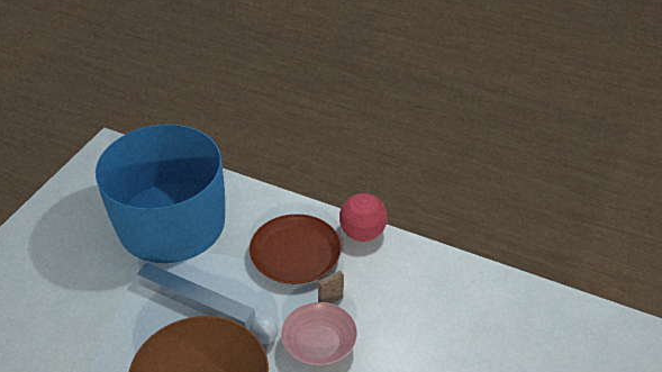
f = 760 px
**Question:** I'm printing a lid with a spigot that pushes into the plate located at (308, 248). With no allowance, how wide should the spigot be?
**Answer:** Around 135 millimeters.

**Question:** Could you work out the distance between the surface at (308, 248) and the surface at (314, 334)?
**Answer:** Around 160 millimeters.

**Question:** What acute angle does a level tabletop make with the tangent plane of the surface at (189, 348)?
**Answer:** Around 43°.

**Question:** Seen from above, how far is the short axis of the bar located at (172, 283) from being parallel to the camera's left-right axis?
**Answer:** Around 63°.

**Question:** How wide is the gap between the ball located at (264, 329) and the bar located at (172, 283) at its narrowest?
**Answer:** Around 8 millimeters.

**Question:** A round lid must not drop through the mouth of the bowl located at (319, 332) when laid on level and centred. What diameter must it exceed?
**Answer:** Around 102 millimeters.

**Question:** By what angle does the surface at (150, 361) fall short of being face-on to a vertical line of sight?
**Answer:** Around 57°.

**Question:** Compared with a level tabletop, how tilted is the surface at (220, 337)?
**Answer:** Around 52°.

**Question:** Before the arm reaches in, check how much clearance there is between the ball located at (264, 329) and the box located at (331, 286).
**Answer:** Around 74 millimeters.

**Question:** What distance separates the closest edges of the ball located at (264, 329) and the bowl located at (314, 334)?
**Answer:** Around 7 millimeters.

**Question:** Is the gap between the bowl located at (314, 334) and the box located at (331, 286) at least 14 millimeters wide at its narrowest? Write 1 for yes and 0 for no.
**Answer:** 0

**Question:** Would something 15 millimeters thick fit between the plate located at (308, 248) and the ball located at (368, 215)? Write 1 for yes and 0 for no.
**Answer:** 0

